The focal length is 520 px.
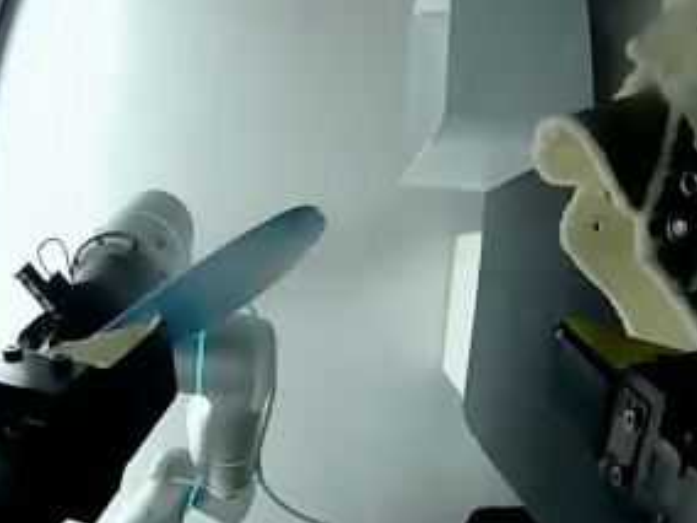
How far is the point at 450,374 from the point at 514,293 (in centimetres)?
99.9

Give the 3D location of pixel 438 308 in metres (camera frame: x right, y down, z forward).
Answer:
(0.290, 0.158, 1.687)

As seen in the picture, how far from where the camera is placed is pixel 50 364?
0.272ft

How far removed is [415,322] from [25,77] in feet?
5.664

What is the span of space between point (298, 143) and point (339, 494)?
4.007ft

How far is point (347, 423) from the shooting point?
5.564ft

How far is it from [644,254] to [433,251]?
151.7 cm

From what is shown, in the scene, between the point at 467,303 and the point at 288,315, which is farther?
the point at 288,315

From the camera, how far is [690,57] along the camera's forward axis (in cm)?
16.9

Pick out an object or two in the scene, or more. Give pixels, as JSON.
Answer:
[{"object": "insole", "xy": [204, 276]}]

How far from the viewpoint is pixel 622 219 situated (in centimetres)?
22.7

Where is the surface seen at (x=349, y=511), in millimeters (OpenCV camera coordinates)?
(-3, 907, 1702)

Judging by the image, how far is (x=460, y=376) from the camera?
4.716 ft

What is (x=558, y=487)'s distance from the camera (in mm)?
421

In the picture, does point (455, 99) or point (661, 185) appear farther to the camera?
point (455, 99)

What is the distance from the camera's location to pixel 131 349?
98mm

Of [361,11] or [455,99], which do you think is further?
[361,11]

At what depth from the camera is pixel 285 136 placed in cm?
164.7
